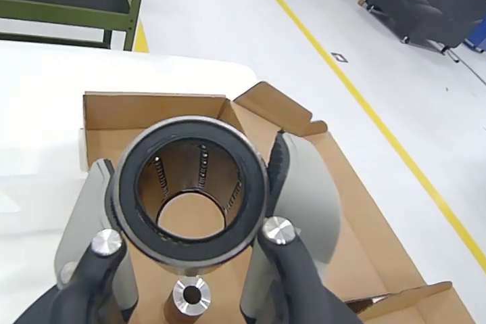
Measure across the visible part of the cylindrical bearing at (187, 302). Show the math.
Real size ≈ 3.6 cm
Endpoints: (171, 291), (203, 313)
Size in the image = sqrt((203 - 171)^2 + (313 - 291)^2) = 39 px
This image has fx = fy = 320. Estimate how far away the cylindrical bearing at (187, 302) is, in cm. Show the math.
Distance = focal length * real size / size in the image = 320 * 3.6 / 39 = 29.5 cm
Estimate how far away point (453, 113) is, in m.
2.211
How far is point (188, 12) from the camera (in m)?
2.012
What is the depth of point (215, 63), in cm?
65.3
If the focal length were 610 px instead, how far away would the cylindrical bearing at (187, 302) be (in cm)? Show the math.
Distance = focal length * real size / size in the image = 610 * 3.6 / 39 = 56.3 cm
